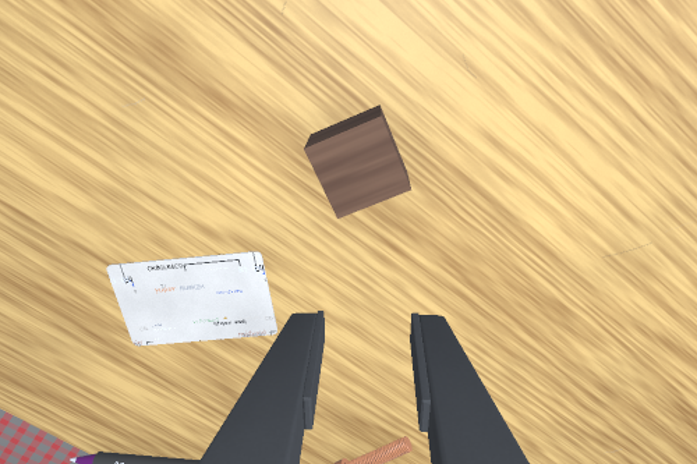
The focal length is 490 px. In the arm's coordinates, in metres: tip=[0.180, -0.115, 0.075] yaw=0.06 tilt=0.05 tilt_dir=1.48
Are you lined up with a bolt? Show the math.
Bolt: pixel (370, 460)
Going straight down, the gripper lands at: (368, 195)
Error right in the picture ≈ 0.002 m
Error up in the picture ≈ -0.184 m
Picture right, in the arm's axes = (cos(yaw), sin(yaw)) = (cos(0.06), sin(0.06)) = (0.998, 0.060)
Picture up, in the arm's axes = (-sin(yaw), cos(yaw)) = (-0.060, 0.998)
Move = error right · picture right + error up · picture up = 0.002 · (0.998, 0.060) + (-0.184) · (-0.060, 0.998) = (0.013, -0.184) m
Target = tip + move = (0.180, -0.115) + (0.013, -0.184) = (0.193, -0.299) m
Distance to move = √(0.013² + (-0.184)²) = 0.184 m
Lined up (within 0.02 m)? 0.184 ≥ 0.02, so no
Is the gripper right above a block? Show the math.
Block: pixel (357, 162)
Going straight down, the gripper lands at: (368, 195)
Error right in the picture ≈ -0.005 m
Error up in the picture ≈ 0.015 m
Picture right, in the arm's axes = (cos(yaw), sin(yaw)) = (cos(0.06), sin(0.06)) = (0.998, 0.060)
Picture up, in the arm's axes = (-sin(yaw), cos(yaw)) = (-0.060, 0.998)
Move = error right · picture right + error up · picture up = -0.005 · (0.998, 0.060) + 0.015 · (-0.060, 0.998) = (-0.006, 0.015) m
Target = tip + move = (0.180, -0.115) + (-0.006, 0.015) = (0.174, -0.100) m
Distance to move = √((-0.006)² + 0.015²) = 0.016 m
Lined up (within 0.02 m)? 0.016 < 0.02, so yes
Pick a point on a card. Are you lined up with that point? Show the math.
Card: pixel (194, 298)
Going straight down, the gripper lands at: (368, 195)
Error right in the picture ≈ -0.098 m
Error up in the picture ≈ -0.072 m
Picture right, in the arm's axes = (cos(yaw), sin(yaw)) = (cos(0.06), sin(0.06)) = (0.998, 0.060)
Picture up, in the arm's axes = (-sin(yaw), cos(yaw)) = (-0.060, 0.998)
Move = error right · picture right + error up · picture up = -0.098 · (0.998, 0.060) + (-0.072) · (-0.060, 0.998) = (-0.093, -0.078) m
Target = tip + move = (0.180, -0.115) + (-0.093, -0.078) = (0.087, -0.193) m
Distance to move = √((-0.093)² + (-0.078)²) = 0.121 m
Lined up (within 0.02 m)? 0.121 ≥ 0.02, so no
